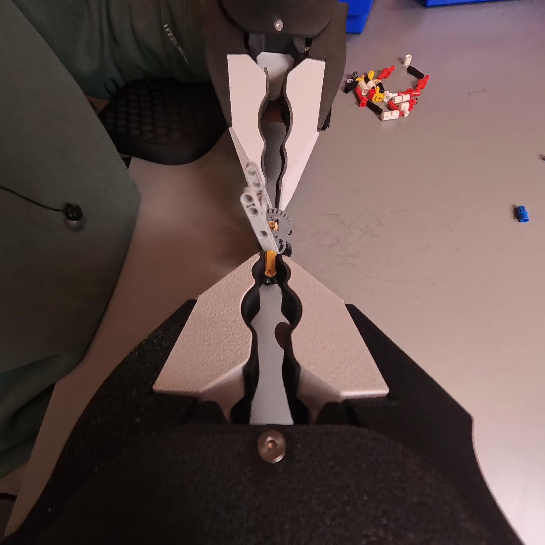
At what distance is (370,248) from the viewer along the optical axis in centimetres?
20.9

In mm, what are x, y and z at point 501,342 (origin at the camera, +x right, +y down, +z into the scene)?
(161, 49, 167)

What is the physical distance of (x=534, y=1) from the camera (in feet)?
1.06

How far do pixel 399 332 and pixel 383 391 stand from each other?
0.13 m

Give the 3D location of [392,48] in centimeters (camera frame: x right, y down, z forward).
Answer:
(15.8, -29.2, 31.9)

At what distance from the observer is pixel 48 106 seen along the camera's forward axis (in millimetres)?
193

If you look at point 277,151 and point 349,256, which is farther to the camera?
point 277,151

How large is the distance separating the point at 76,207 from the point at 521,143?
41.1cm

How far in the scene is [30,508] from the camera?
16.1cm

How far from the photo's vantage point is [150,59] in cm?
29.5

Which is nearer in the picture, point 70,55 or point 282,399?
point 282,399

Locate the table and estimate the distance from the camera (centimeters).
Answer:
[421,270], 19.5 centimeters

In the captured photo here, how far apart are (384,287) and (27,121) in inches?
11.72

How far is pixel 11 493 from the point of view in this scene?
228 mm

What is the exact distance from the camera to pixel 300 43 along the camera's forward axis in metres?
0.16

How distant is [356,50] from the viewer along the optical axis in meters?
0.33

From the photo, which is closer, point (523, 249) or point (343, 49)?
point (343, 49)

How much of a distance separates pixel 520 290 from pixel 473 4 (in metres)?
0.42
